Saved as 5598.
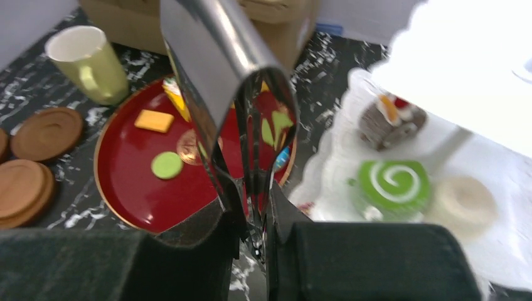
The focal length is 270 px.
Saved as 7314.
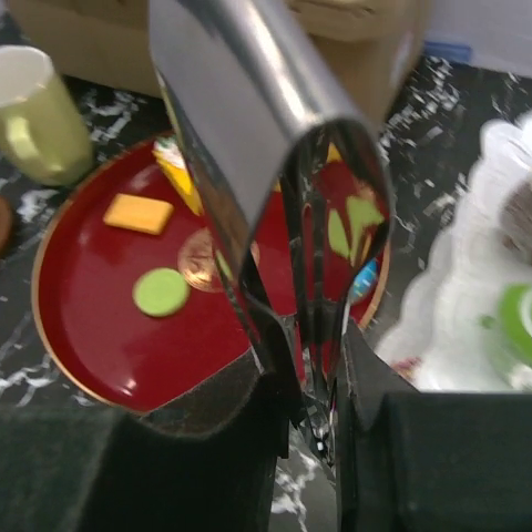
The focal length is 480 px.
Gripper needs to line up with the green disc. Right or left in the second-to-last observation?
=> left
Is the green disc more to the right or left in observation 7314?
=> left
